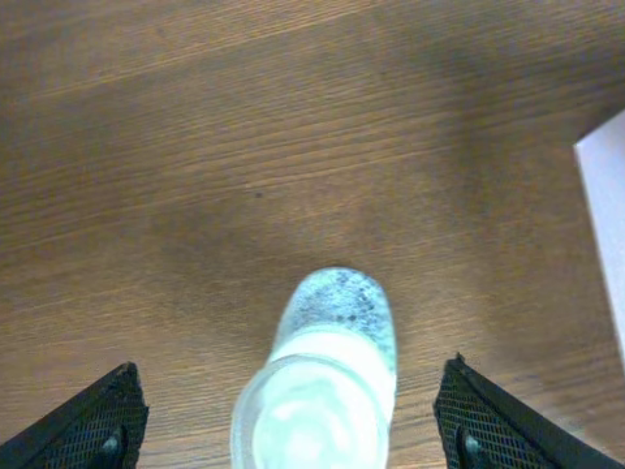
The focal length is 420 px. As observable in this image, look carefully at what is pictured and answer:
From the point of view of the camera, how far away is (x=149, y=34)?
0.303m

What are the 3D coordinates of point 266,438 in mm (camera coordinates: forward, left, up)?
(92, 10, -45)

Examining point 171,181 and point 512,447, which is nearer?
point 512,447

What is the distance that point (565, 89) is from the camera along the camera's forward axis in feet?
0.845

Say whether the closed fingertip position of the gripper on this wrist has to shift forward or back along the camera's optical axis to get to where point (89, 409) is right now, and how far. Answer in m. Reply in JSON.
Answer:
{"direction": "back", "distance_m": 0.024}

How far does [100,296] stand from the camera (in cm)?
28.0

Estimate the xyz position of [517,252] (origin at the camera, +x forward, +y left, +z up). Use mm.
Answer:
(249, -118, -10)

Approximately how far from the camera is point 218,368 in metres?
0.263

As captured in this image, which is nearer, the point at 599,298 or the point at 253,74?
the point at 599,298

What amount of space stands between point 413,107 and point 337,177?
65 mm

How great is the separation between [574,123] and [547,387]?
0.503 ft

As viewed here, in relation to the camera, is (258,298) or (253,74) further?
(253,74)

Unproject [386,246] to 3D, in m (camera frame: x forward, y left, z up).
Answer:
(0.259, -0.044, -0.007)

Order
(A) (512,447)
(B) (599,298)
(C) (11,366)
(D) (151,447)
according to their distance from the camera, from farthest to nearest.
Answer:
(C) (11,366) → (D) (151,447) → (B) (599,298) → (A) (512,447)

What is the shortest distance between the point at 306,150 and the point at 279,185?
0.094 feet

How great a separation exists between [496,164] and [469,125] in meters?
0.029

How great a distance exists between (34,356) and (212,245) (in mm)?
148

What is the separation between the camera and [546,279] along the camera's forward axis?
0.245 meters

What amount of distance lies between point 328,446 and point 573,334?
207mm

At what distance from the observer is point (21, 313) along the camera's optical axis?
0.287 m

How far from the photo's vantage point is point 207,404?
10.26 inches

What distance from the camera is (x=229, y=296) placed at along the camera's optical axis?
0.879 ft

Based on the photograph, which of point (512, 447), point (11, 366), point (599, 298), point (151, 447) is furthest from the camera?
point (11, 366)

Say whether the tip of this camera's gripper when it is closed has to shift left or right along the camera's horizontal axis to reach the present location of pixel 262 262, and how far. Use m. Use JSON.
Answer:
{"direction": "left", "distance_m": 0.027}

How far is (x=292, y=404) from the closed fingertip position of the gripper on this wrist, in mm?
5

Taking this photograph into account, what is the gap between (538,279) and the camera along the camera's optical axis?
0.805ft

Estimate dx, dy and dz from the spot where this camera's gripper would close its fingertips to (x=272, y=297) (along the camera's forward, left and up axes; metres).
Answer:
(0.169, 0.020, -0.006)
